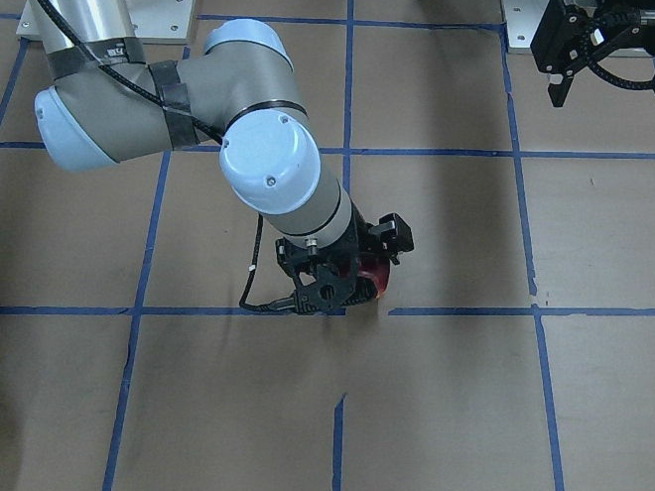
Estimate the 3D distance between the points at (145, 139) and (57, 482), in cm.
40.8
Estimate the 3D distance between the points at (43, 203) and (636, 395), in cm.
78.8
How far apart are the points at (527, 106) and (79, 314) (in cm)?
66.8
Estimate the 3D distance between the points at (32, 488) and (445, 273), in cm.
52.2
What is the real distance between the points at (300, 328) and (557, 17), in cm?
49.9
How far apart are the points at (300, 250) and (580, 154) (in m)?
0.487
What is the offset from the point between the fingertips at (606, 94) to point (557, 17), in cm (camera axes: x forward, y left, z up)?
-8.4, 6.1, 4.2
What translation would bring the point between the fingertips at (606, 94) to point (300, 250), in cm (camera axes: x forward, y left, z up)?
9.1, 27.2, -13.7
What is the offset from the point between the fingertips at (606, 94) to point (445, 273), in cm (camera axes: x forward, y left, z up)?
30.6, 11.6, -17.9
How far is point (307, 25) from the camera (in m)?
1.086
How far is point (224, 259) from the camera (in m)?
0.880
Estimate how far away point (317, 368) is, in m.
0.816
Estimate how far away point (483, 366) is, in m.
0.828
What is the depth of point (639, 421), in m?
0.804
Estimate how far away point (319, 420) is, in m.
0.785
